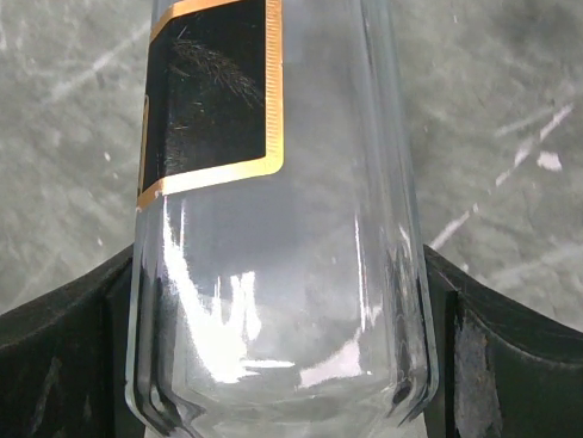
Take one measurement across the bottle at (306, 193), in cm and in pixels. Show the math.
Physical size: about 6.2 cm
Edge pixels: (140, 193), (413, 193)
Size in the image = 413 - 140 = 273 px
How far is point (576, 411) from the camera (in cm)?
5.9
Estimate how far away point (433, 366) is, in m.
0.11
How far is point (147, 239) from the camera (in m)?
0.11
